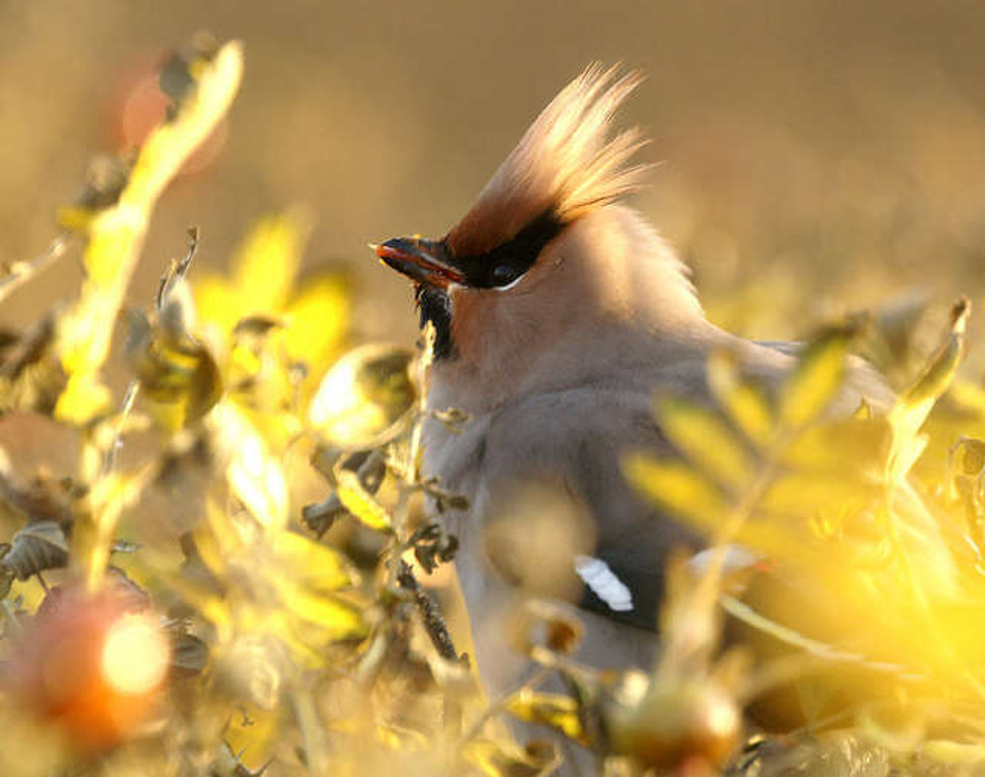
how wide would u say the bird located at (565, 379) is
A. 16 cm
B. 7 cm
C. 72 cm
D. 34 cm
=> B. 7 cm
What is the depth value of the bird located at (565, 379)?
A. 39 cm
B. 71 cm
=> A. 39 cm
